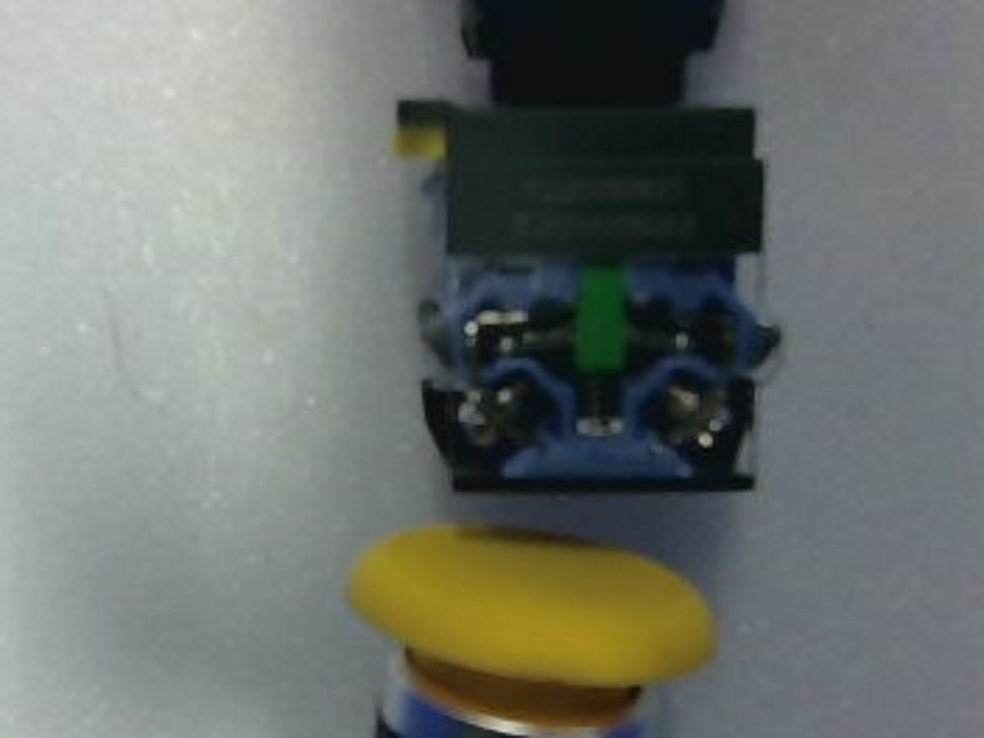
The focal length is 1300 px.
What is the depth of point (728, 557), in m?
0.167
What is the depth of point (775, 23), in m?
0.159
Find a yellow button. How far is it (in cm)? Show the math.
Pixel: (487, 599)
Opposite edges: (350, 576), (714, 637)
Size in pixels = √((714 - 350)² + (637 - 576)²) = 369 px
True size ≈ 4.3 cm
Distance = focal length × true size / size in pixels = 1300 × 4.3 / 369 = 15.1 cm
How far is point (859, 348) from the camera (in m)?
0.164
